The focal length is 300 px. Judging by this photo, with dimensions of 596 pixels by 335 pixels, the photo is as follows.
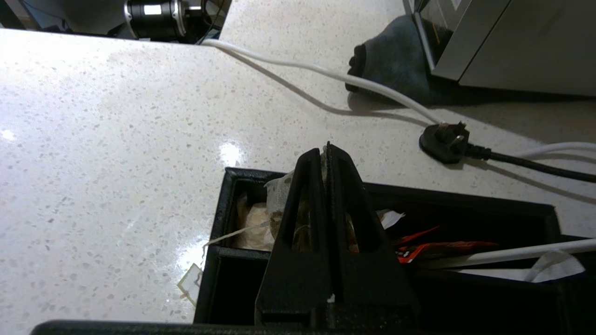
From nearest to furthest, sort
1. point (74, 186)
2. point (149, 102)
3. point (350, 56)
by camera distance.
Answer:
point (74, 186) → point (149, 102) → point (350, 56)

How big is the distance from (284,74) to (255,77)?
0.030 m

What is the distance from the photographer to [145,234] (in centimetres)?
21.2

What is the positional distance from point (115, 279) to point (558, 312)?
0.798 ft

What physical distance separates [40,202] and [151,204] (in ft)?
0.279

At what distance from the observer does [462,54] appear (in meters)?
0.263

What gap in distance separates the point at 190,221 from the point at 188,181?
35 mm

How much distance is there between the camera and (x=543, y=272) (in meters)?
0.136

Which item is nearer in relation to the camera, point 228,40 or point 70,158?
point 70,158

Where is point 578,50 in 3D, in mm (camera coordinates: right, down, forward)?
(237, -101, 249)

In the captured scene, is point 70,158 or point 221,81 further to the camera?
point 221,81

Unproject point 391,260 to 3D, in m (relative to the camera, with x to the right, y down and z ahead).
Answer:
(0.024, 0.024, 0.077)

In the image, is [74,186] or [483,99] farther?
[483,99]

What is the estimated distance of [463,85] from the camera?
29.3 centimetres

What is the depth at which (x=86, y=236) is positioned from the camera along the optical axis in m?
0.210

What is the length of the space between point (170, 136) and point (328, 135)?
0.463 feet

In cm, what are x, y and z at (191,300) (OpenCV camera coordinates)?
(-6.9, 8.5, 19.2)

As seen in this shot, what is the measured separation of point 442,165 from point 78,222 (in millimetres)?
298

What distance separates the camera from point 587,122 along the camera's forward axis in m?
0.297

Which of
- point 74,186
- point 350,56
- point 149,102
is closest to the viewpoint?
point 74,186

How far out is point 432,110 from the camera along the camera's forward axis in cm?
29.9

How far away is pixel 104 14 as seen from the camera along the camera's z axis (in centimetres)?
137.3

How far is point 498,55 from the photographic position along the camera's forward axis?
0.258 m
